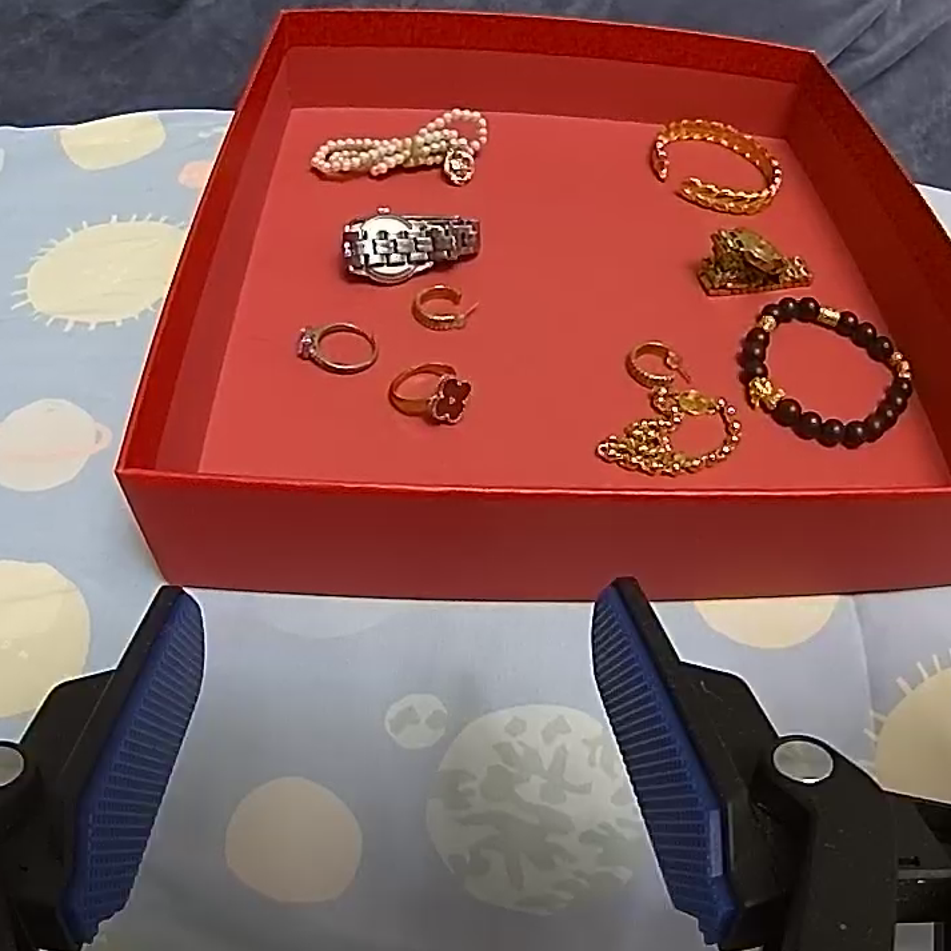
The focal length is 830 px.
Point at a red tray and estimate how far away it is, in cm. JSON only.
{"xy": [934, 503], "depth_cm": 16.7}
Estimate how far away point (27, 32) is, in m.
0.71
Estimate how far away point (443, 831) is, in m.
0.16
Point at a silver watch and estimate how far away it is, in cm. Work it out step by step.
Pixel: (386, 244)
Edge pixels: (341, 242), (474, 255)
Size in pixels = √((474 - 341)² + (255 - 242)²) = 134 px
Actual size ≈ 4.6 cm
Distance from the camera = focal length × actual size / size in pixels = 830 × 4.6 / 134 = 28.5 cm
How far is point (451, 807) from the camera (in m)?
0.17
